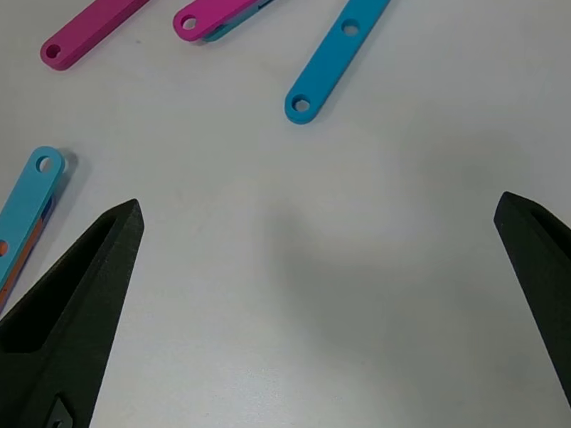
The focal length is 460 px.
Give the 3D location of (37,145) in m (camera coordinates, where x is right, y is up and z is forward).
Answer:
(-0.142, 0.039, 0.265)

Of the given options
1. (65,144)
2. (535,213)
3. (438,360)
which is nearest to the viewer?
(535,213)

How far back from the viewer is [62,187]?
0.257 m

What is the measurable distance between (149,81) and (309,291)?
5.88 inches

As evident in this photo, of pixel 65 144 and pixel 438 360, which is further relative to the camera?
pixel 65 144

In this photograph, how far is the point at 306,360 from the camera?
0.220 meters

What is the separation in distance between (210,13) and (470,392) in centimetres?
23.3

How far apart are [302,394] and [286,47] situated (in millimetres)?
184

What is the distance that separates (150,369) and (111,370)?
0.067ft

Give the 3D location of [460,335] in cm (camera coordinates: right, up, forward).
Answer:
(8.2, -5.7, 21.4)

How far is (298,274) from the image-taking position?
230 mm

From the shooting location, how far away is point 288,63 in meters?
0.258

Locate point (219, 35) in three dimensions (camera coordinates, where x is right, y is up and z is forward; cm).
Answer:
(-3.8, 10.1, 26.6)

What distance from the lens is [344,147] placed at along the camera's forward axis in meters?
0.243

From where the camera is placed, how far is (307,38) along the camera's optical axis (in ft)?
0.855

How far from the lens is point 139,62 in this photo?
10.61 inches

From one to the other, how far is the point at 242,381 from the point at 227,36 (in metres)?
0.188

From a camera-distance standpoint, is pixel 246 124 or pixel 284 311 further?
pixel 246 124

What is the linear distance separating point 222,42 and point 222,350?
0.557 ft

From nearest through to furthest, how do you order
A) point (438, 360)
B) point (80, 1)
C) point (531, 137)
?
point (438, 360), point (531, 137), point (80, 1)

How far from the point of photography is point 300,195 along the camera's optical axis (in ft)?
0.786

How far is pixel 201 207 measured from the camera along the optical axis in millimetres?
244
